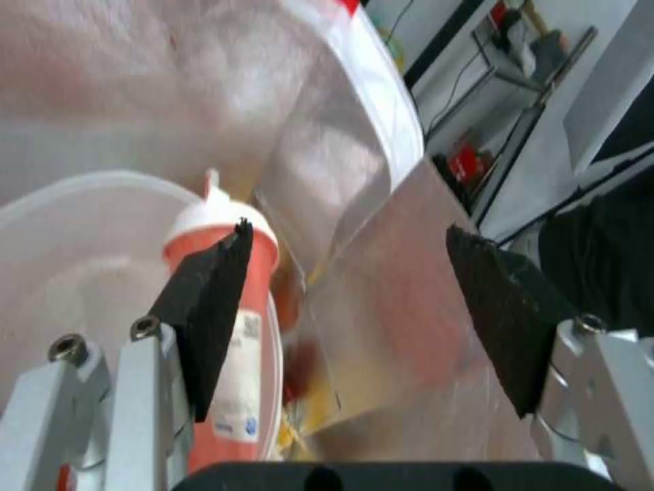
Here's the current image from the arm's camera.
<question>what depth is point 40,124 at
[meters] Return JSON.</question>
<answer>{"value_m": 0.23}</answer>
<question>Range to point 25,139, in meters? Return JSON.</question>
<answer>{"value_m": 0.23}</answer>
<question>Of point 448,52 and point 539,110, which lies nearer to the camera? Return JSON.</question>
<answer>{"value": "point 448,52"}</answer>
